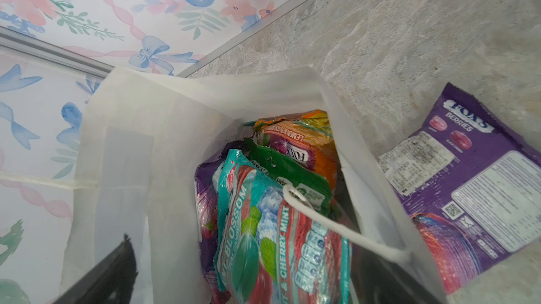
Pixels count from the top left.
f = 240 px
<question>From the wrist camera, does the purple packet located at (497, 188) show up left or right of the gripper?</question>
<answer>Right, judging by the image.</answer>
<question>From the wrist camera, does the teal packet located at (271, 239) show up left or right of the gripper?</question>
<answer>Right, judging by the image.</answer>
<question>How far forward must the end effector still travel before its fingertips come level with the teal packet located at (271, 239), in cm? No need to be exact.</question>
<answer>Still 5 centimetres.</answer>
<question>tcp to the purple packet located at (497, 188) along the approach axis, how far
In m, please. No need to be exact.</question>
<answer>0.09 metres.</answer>
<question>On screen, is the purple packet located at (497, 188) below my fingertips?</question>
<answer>No.</answer>
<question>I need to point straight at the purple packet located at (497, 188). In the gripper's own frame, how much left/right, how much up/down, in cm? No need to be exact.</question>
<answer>Go 22 centimetres right and 5 centimetres down.</answer>
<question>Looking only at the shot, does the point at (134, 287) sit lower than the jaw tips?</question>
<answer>Yes.</answer>
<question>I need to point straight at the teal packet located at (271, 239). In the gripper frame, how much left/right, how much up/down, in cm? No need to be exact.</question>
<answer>It's 2 centimetres right and 5 centimetres down in the gripper's frame.</answer>
